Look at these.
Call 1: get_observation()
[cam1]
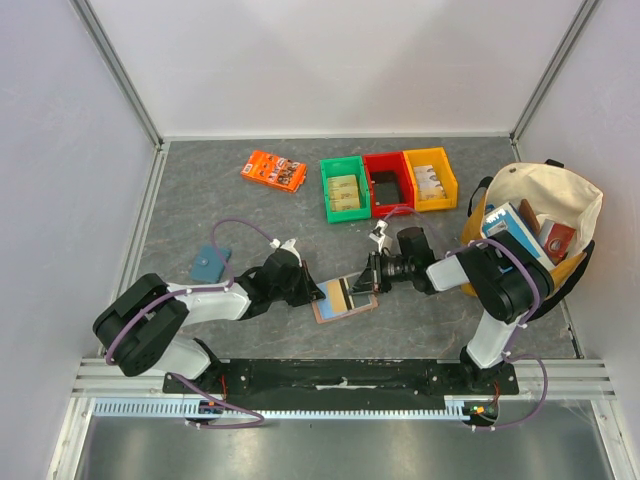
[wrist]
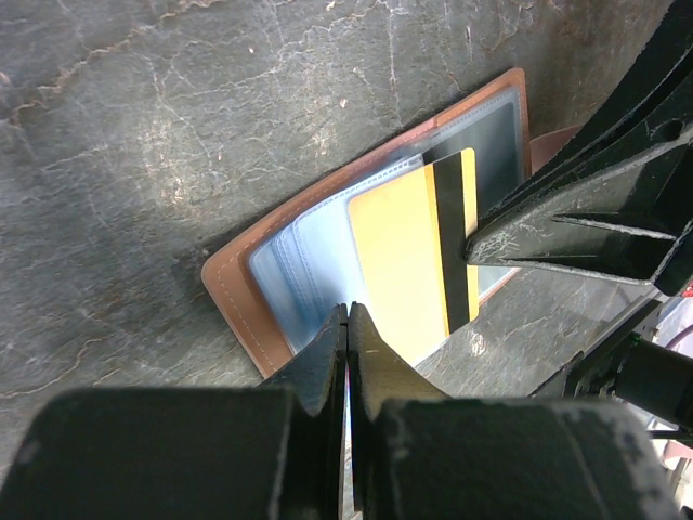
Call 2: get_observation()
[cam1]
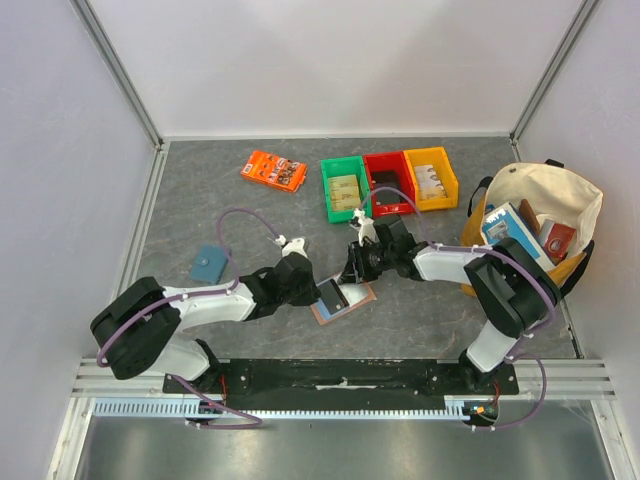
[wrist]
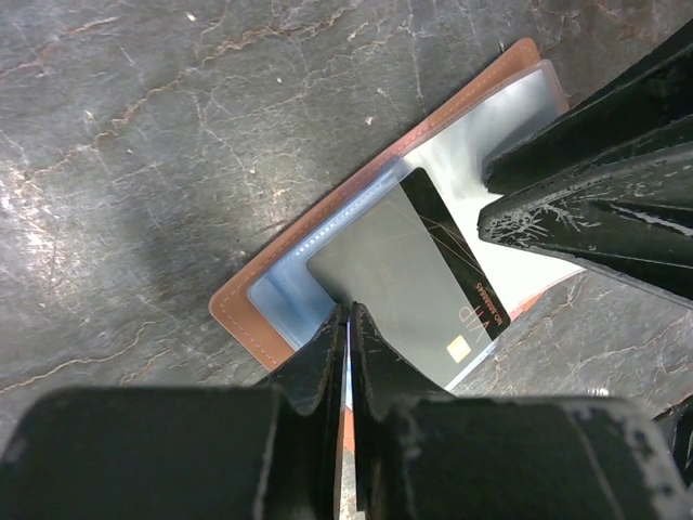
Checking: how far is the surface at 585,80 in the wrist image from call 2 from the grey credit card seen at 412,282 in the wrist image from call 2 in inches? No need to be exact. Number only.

5

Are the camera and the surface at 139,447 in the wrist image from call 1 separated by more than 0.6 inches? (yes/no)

Yes.

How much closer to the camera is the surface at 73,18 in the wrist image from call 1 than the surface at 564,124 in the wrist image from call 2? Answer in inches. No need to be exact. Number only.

2

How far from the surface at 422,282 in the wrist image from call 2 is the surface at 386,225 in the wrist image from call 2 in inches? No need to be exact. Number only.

1

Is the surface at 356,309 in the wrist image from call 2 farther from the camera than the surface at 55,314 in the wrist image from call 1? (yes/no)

Yes.

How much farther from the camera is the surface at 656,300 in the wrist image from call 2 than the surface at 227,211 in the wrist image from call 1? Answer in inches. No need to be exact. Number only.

5

